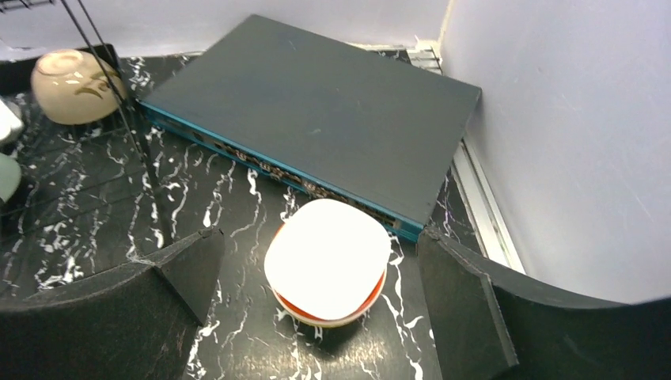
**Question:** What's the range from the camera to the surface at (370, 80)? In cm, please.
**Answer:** Close to 54.7 cm.

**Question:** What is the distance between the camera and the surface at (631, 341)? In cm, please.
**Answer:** That's 4.7 cm.

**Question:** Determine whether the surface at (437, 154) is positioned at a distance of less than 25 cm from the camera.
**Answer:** nope

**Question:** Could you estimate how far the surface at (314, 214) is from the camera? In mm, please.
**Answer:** Close to 330 mm.

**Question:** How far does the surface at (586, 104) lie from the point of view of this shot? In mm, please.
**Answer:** I'd estimate 347 mm.

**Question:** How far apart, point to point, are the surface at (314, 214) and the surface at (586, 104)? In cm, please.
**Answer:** Straight line: 29.9 cm.

